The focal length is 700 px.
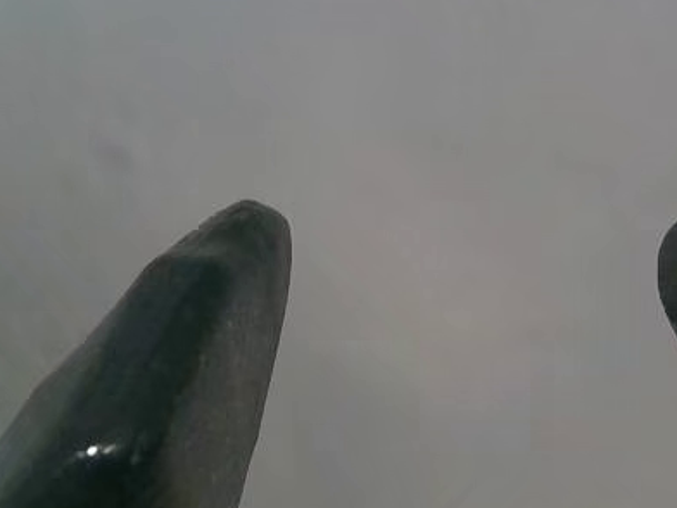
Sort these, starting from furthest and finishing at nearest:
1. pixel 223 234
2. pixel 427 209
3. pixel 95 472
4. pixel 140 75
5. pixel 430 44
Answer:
1. pixel 140 75
2. pixel 427 209
3. pixel 430 44
4. pixel 223 234
5. pixel 95 472

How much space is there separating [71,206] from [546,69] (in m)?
0.35

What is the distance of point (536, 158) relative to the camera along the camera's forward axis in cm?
23.1

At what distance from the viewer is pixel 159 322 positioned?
6.9 centimetres

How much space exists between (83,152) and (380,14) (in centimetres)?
24.4

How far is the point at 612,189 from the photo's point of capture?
219mm

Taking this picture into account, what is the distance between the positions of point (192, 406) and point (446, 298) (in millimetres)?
239

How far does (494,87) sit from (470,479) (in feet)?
0.72

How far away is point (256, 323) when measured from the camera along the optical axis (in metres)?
0.08

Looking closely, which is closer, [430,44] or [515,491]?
[430,44]

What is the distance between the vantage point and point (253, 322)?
83 mm

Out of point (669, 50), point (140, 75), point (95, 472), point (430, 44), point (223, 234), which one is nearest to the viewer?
point (95, 472)

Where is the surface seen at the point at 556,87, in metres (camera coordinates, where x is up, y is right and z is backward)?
(0.052, 0.068, -0.211)

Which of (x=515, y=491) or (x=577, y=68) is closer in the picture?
(x=577, y=68)

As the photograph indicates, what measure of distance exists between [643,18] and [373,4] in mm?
92

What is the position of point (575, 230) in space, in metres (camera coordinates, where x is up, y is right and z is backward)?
(0.008, 0.082, -0.236)

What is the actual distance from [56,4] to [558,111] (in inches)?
10.34

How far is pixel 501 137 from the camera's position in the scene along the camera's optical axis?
0.23 meters

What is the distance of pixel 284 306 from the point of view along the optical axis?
0.10 meters

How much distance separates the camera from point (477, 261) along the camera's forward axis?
0.899 feet

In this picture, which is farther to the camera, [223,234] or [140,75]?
[140,75]

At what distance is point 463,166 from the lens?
0.25m

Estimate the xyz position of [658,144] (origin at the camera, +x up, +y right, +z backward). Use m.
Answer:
(0.033, 0.097, -0.201)
